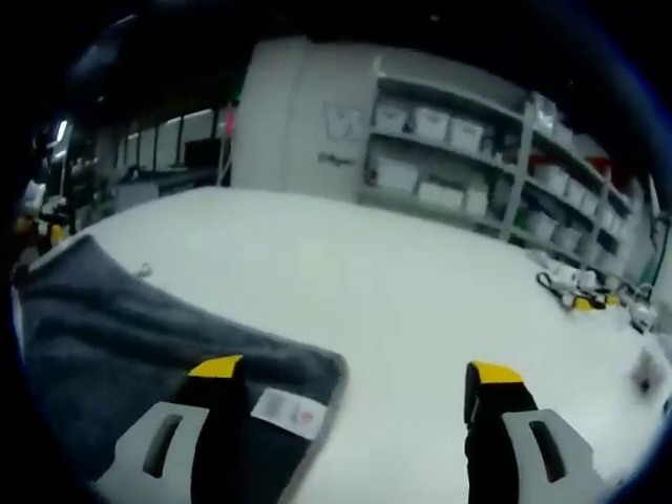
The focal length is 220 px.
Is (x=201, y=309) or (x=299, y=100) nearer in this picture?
(x=201, y=309)

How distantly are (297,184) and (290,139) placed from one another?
0.58m

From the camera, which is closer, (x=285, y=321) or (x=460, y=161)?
(x=285, y=321)

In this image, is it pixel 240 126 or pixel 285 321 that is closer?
pixel 285 321

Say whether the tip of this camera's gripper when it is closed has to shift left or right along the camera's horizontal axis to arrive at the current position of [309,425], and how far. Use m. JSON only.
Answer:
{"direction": "left", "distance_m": 0.042}

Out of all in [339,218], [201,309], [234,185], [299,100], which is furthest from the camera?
[234,185]

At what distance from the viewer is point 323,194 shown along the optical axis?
101.01 inches

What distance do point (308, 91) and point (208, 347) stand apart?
2.85m

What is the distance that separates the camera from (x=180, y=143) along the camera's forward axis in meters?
2.81

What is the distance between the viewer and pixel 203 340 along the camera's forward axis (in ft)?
0.58

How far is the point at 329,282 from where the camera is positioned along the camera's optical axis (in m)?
0.32

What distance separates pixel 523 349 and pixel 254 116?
300.9 cm

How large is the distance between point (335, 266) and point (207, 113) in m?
4.20

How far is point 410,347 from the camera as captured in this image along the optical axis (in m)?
0.23

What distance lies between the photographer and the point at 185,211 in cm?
54.1

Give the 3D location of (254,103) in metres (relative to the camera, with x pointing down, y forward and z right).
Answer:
(-1.946, 2.009, -1.170)

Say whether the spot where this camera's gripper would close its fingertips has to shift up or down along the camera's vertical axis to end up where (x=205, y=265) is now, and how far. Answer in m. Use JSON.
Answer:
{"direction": "up", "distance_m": 0.052}

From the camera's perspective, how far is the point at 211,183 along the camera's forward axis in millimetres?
2270

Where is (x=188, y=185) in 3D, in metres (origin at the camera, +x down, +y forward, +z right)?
(-0.873, 1.900, -1.822)

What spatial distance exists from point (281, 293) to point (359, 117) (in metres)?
2.52

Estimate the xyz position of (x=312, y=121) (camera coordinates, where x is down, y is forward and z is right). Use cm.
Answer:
(-166.2, 220.3, -44.8)

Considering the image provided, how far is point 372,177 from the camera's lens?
7.020 ft

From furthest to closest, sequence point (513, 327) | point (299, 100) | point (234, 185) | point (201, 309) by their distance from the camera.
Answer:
point (234, 185), point (299, 100), point (513, 327), point (201, 309)

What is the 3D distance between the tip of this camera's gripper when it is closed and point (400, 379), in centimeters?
8.8

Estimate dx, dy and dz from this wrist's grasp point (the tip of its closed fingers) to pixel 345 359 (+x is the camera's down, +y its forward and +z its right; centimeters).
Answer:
(3.8, 7.3, -1.6)

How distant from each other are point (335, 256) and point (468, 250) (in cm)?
42.1

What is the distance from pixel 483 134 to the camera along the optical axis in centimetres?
191.7
